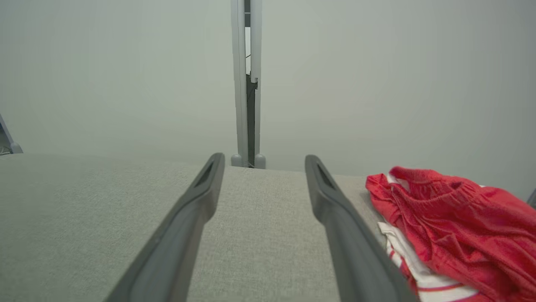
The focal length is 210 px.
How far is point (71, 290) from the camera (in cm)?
18.1
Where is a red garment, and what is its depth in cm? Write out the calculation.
Location: (466, 223)
Edge pixels: (435, 271), (478, 185)
Size in the image = √((478 - 435)² + (271 - 185)²) = 96 px
True size ≈ 9.4 cm
Depth = focal length · true size / size in the image = 210 · 9.4 / 96 = 20.6 cm
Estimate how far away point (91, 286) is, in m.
0.186
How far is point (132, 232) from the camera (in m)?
0.247
